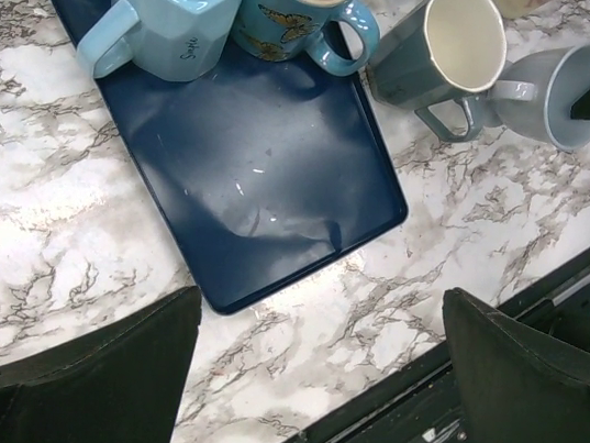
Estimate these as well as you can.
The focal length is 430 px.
(1) How far to the left or right of where the gripper is pointing is the tray at (262,157)? (in centimeters) Round it.
Solution: left: 6
(2) How far to the left or right of where the gripper is pointing is the butterfly-printed blue mug at (286,9)? (in centimeters) Round it.
Solution: left: 3
(3) What's the distance to the tray at (262,157) from the camera position? (in centimeters) Round it. Leave out the unit.
Solution: 38
(4) Estimate how much forward motion is left before the fingertips draw even with the butterfly-printed blue mug at (286,9). (in centimeters) Round it. Leave out the unit.
Solution: 23
